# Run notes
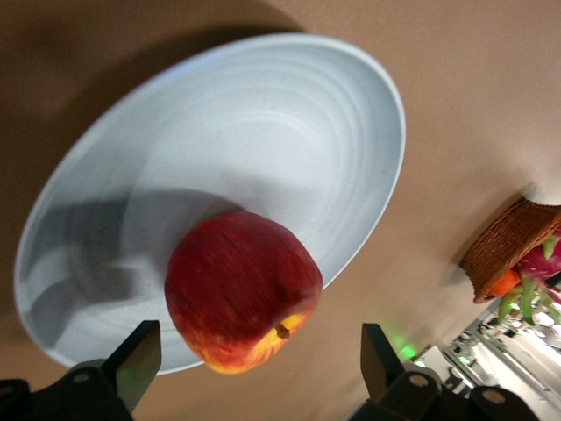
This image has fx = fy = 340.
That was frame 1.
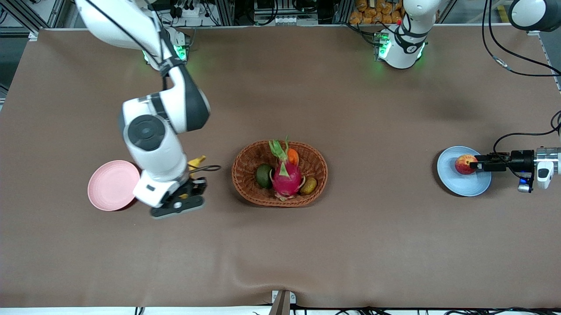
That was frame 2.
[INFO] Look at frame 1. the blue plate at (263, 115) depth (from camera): 152 mm
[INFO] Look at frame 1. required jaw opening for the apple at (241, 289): 67 mm
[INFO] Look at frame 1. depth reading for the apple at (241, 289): 136 mm
